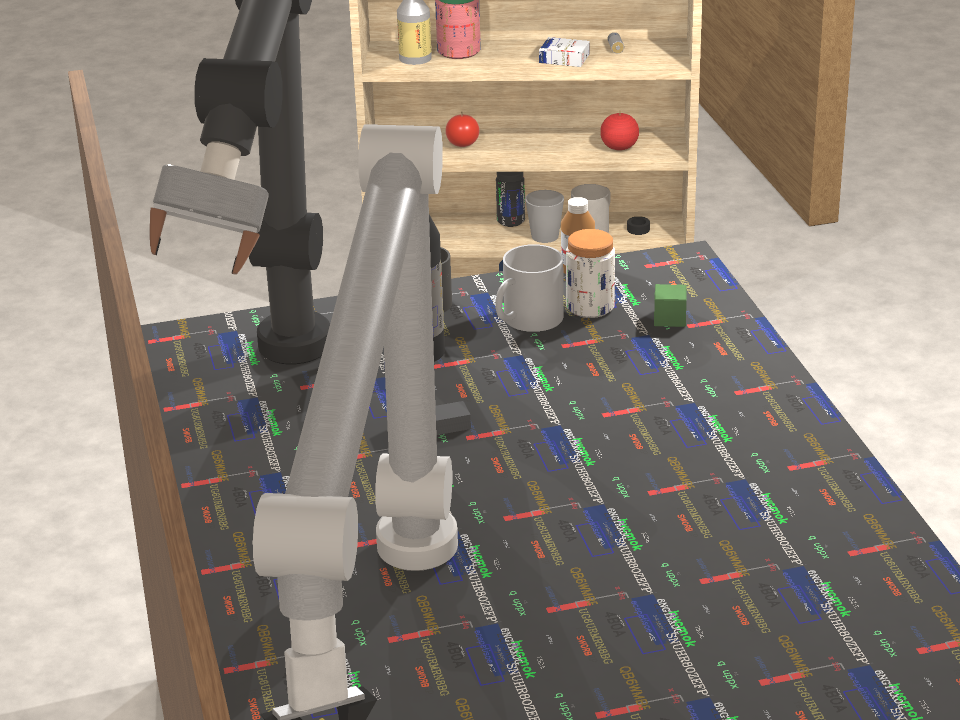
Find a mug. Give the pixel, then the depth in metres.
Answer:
(531,288), 2.798 metres

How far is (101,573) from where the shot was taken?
3.482 metres

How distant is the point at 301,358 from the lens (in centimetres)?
276.7

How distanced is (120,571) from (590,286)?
1.142 meters

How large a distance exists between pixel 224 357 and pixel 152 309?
5.052 feet

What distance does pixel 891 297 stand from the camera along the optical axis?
4.249 m

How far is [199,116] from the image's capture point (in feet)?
7.738

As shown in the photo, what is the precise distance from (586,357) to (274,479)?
50.6cm

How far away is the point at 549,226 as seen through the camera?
4.030 m

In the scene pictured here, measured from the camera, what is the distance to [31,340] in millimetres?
4190

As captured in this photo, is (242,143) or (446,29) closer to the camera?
(242,143)

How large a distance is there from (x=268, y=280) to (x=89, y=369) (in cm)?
144.0

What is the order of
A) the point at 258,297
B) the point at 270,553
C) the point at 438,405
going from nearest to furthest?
the point at 270,553
the point at 438,405
the point at 258,297

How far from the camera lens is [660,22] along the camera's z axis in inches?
155.15

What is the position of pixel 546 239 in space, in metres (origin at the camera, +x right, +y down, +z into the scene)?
(0.138, -0.249, 4.049)

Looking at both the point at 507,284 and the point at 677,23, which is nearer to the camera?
the point at 507,284

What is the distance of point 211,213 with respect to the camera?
2318mm

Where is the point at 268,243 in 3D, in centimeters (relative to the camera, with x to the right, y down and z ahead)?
(-29.1, -16.0, 269.0)
